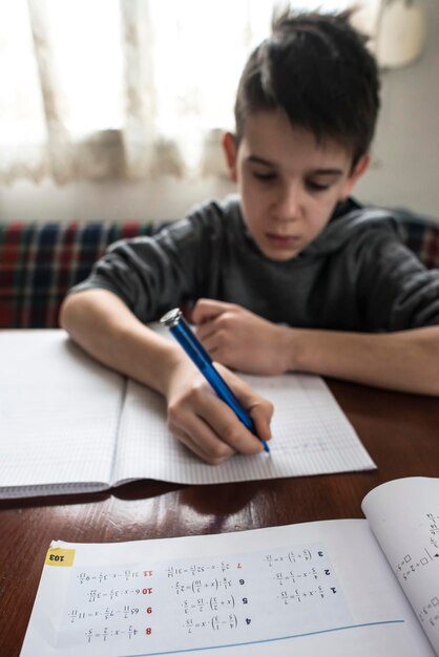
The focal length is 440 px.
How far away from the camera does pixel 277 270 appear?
0.84 meters

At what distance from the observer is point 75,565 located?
13.0 inches

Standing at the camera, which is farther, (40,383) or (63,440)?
(40,383)

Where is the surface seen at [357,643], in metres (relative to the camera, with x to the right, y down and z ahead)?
(0.09, 0.20, 0.28)

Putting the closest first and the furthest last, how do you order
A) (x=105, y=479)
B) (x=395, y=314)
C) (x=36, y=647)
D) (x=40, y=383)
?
(x=36, y=647) → (x=105, y=479) → (x=40, y=383) → (x=395, y=314)

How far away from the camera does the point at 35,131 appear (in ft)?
4.09

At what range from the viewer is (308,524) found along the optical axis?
366 millimetres

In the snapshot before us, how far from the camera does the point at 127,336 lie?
60 centimetres

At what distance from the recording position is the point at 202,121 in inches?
48.5

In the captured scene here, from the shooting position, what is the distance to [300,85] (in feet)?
2.04

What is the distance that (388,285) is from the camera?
0.74m

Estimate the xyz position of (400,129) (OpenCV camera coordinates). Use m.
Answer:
(0.52, -0.57, 1.27)

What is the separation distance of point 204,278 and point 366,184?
748 mm

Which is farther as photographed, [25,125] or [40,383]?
[25,125]

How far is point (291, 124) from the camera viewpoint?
622mm

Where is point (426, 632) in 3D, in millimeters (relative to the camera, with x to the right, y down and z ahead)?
(131, 192, 281)

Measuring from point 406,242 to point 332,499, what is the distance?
0.93 metres

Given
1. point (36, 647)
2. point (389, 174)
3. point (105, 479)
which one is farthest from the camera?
point (389, 174)

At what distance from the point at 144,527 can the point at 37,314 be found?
1.01 metres

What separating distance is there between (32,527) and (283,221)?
52cm

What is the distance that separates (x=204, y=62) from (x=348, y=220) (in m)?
0.67

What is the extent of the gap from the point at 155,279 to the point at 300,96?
0.36 metres

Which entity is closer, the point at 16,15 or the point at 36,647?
the point at 36,647
